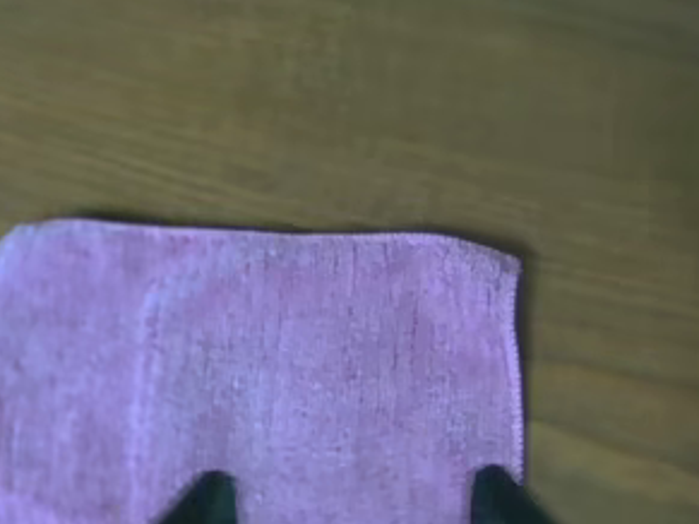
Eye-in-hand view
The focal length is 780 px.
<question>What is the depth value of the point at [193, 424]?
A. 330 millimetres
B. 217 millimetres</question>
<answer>A</answer>
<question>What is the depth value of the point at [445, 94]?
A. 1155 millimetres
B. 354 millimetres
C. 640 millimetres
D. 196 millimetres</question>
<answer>B</answer>
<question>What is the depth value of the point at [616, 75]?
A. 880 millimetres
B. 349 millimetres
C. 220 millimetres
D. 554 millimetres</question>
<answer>B</answer>
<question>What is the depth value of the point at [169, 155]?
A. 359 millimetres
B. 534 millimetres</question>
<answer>A</answer>
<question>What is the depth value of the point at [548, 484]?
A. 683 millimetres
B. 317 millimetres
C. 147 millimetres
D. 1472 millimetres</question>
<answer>B</answer>
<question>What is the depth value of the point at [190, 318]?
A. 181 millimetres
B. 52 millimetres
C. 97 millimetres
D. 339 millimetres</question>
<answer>D</answer>
